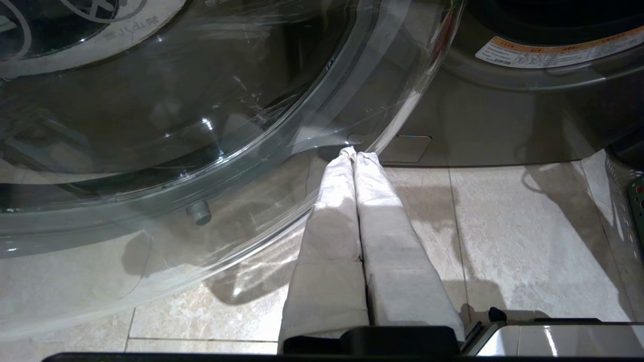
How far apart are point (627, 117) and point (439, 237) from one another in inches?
17.13

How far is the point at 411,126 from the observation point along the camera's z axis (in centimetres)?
63.2

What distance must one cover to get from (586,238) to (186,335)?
90.1 cm

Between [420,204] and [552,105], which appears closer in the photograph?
[552,105]

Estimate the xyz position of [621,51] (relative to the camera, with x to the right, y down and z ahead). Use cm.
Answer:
(46.6, -21.5, 50.5)

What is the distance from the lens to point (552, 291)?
2.256 feet

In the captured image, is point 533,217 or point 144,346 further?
point 533,217

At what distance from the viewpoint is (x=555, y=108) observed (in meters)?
0.594

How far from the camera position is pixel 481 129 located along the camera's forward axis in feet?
2.130

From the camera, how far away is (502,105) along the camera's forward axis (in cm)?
58.0

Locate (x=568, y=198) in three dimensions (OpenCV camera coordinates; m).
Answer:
(0.585, 0.025, 0.773)

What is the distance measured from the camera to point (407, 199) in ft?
2.519

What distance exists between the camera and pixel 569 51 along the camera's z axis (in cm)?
50.5

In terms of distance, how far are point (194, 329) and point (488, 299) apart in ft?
2.005

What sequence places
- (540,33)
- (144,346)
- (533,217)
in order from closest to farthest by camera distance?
(540,33) → (144,346) → (533,217)

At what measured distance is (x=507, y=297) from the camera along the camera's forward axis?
26.86 inches

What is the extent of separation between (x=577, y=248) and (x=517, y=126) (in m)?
0.329

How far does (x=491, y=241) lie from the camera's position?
731mm

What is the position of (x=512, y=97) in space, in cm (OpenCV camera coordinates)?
(32.8, -15.6, 56.0)

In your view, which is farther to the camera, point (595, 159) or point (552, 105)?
point (595, 159)

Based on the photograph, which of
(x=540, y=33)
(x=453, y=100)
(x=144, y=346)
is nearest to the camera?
(x=540, y=33)

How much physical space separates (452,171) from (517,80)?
11.90 inches

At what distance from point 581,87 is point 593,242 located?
0.393 metres
